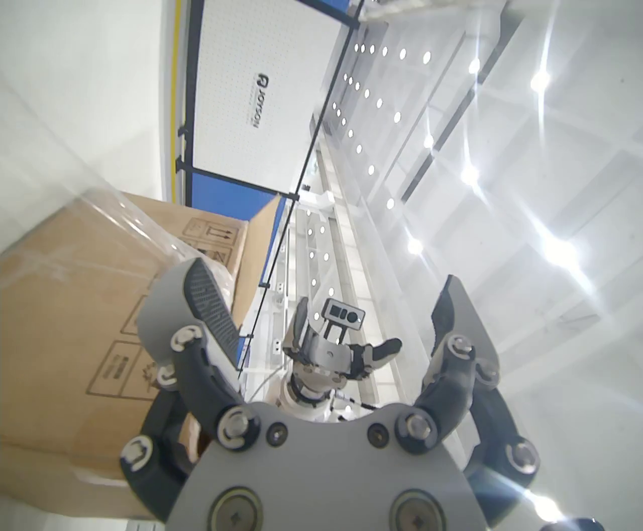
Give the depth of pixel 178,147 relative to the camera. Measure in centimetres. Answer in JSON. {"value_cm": 204.9}
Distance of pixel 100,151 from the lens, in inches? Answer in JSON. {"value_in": 9.0}
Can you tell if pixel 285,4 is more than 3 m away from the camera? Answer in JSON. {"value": false}
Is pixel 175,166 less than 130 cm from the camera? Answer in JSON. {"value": false}
